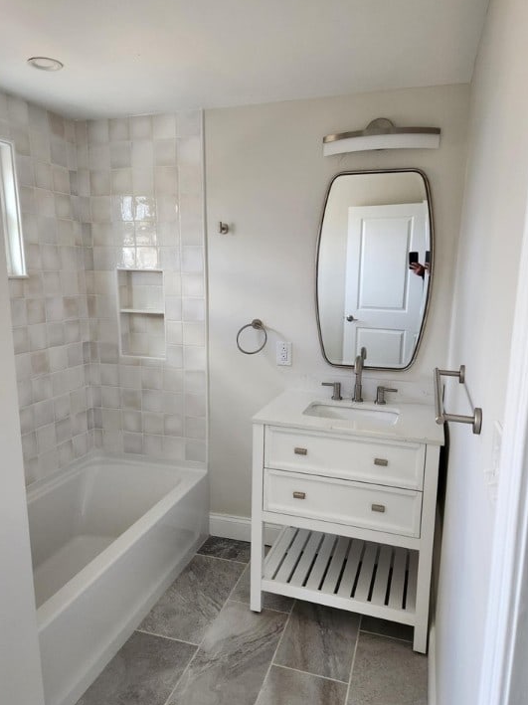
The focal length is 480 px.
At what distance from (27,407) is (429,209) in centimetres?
212

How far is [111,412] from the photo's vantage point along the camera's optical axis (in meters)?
2.83

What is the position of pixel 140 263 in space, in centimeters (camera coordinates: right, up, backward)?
(-68, 49, -262)

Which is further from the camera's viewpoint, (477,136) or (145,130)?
(145,130)

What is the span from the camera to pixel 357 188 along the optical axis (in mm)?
2214

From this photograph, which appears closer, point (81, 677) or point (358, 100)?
point (81, 677)

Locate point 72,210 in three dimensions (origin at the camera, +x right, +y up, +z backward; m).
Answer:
(-1.04, 0.77, -2.60)

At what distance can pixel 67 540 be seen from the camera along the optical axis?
2.56 m

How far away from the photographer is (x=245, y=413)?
2.57 metres

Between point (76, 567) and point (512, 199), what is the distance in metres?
2.49

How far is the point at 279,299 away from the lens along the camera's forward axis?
2.43 m

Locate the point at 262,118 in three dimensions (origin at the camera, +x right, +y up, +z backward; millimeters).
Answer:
(-10, 1130, -2325)

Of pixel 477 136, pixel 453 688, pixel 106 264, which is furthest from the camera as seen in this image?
pixel 106 264

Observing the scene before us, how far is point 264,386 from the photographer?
251 centimetres

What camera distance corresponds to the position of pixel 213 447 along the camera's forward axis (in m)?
2.67

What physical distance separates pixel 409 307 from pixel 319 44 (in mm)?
1117

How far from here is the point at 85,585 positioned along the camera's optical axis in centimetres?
172

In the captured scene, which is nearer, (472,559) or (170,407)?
(472,559)

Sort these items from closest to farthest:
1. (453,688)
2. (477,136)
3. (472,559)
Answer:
(472,559) → (453,688) → (477,136)

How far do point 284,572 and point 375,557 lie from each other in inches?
17.8

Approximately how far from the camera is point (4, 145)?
2188 millimetres

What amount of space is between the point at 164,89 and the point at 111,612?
87.4 inches

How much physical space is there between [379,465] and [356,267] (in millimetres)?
928
